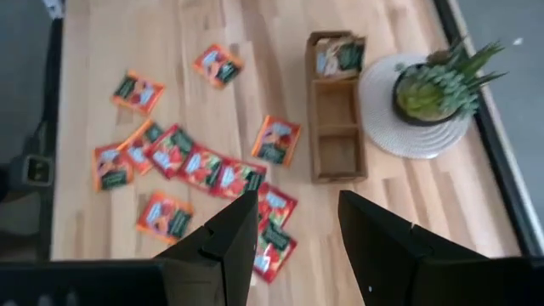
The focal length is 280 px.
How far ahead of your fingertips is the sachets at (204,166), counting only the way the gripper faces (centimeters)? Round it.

Approx. 32 centimeters

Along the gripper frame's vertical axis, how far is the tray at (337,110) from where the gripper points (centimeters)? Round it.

4 centimeters down

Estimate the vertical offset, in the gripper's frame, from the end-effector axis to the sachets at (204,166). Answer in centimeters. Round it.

12 centimeters down

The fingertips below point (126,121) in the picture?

Yes

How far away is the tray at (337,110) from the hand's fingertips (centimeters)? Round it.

Approx. 39 centimeters

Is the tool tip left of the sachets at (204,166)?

No

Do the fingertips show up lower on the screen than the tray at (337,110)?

Yes

